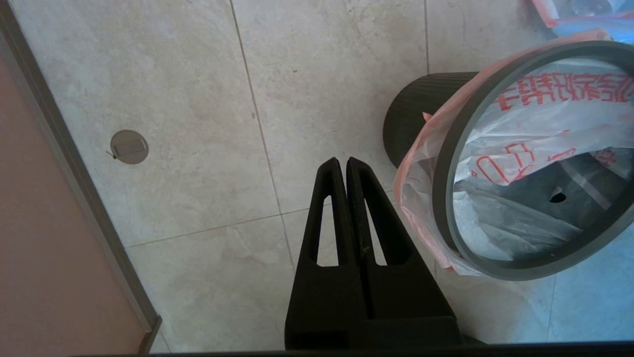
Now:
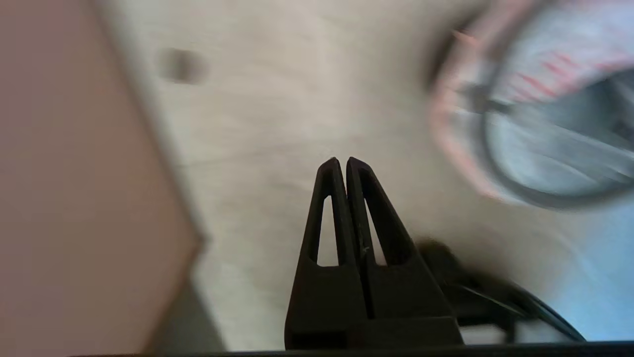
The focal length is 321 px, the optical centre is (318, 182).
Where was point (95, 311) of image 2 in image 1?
out of view
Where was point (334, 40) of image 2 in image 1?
[282, 113]
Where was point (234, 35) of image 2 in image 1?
[177, 114]
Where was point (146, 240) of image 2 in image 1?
[85, 347]
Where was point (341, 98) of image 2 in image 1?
[294, 167]
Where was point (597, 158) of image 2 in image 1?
[538, 226]
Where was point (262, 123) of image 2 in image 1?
[213, 198]
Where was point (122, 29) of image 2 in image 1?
[50, 113]
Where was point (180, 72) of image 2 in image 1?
[119, 152]
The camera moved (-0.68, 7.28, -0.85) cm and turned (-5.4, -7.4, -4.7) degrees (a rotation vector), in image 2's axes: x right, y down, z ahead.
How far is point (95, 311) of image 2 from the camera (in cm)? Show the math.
Match in image 1: out of view, so can't triangulate
Depth ≈ 40.7 cm
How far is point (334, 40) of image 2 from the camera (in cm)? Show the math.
Match in image 1: (282, 113)
Lens distortion: small
Without the rotation = (282, 113) rotated by (5.4, 7.4, 4.7) degrees = (330, 80)
Parallax in y = 80 - 40 = 40 px
Pixels from centre = 80 - 182 = -102 px
Depth = (focal length × move down - pixels from centre × move ahead) / parallax = (321 × 7.28 - (-102) × (-0.85)) / 40 = (2336.88 - 86.7) / 40 = 2250.18 / 40 = 56.3 cm
